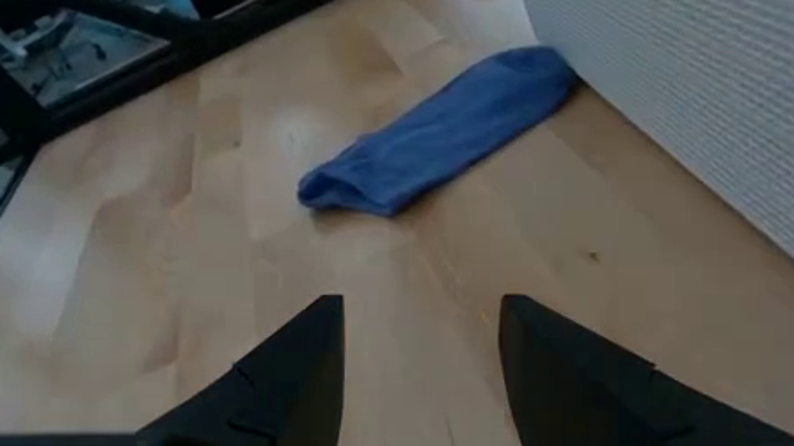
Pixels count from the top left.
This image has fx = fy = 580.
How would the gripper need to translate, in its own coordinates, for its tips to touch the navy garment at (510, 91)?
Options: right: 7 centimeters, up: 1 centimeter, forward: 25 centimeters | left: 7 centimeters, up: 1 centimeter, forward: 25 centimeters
right: 7 centimeters, up: 1 centimeter, forward: 25 centimeters
